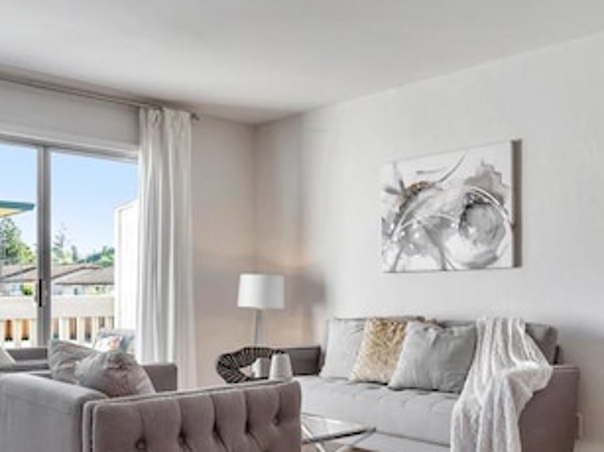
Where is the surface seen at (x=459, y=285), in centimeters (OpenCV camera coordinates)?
(104, 40, 460)

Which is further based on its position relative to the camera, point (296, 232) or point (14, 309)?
point (296, 232)

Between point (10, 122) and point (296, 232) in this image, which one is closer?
point (10, 122)

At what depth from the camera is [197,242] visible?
5.77 m

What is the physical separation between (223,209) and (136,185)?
0.76 m

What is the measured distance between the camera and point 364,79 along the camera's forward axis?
4907mm

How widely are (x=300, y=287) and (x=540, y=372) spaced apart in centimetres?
260

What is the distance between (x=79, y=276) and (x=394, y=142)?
8.25ft

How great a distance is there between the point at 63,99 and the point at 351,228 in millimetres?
2277

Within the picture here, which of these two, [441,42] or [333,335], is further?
[333,335]

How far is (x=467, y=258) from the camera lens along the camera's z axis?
4.53 meters

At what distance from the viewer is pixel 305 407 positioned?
172 inches

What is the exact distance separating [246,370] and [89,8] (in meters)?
2.41

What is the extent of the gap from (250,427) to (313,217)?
3.64 metres

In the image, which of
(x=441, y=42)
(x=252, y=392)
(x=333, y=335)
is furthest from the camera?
(x=333, y=335)

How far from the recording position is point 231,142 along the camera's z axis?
20.0 feet

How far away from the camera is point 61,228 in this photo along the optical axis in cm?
513

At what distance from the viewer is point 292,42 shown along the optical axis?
416cm

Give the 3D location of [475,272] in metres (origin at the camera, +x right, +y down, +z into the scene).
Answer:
(1.13, 0.31, 4.52)

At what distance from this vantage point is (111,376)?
6.68 ft

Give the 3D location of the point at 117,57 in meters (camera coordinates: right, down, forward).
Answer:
(-1.14, -1.03, 4.47)

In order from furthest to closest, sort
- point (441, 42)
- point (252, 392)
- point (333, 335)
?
point (333, 335), point (441, 42), point (252, 392)

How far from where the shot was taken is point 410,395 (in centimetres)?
387
